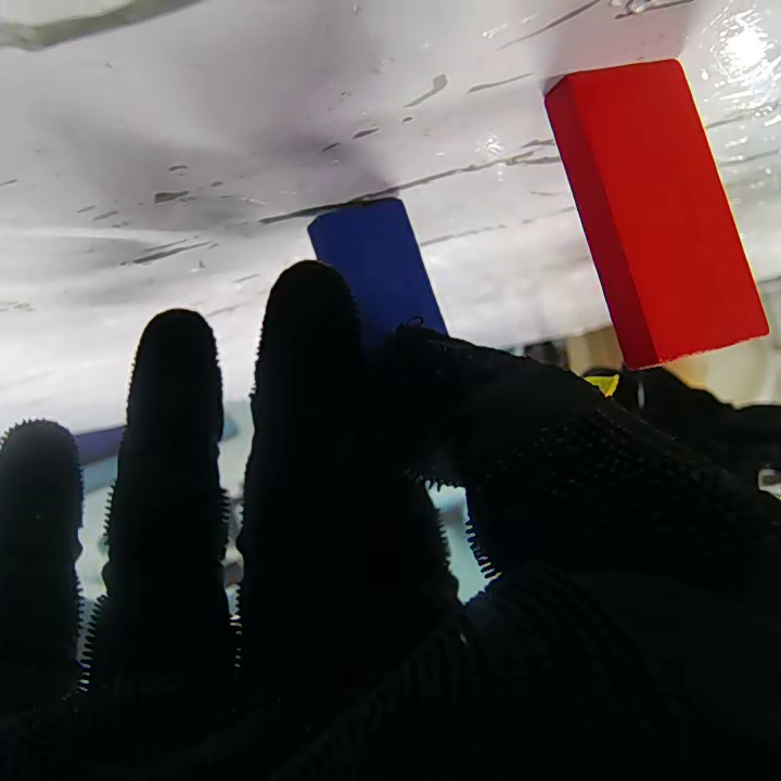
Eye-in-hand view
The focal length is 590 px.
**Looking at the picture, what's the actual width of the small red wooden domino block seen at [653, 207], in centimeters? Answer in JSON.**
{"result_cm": 2.1}

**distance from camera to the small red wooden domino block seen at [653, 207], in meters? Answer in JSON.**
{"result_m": 0.085}

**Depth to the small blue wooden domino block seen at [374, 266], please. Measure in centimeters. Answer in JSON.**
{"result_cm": 11.2}

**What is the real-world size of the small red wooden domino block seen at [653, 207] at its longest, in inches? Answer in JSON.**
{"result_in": 1.7}

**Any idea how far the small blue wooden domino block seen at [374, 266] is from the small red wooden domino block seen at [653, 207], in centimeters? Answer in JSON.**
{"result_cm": 4.7}

